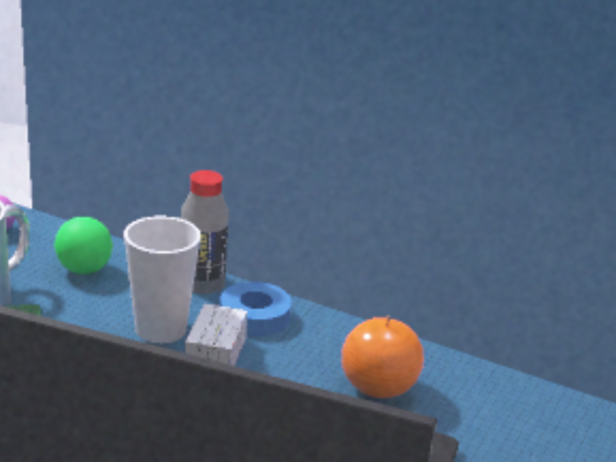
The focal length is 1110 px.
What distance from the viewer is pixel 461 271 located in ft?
4.584

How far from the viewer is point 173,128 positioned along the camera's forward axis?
1.509m

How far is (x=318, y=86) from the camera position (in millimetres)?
1385

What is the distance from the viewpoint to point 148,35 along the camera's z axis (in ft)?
4.816

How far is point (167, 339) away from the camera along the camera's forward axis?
1.007m

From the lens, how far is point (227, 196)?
1515 mm
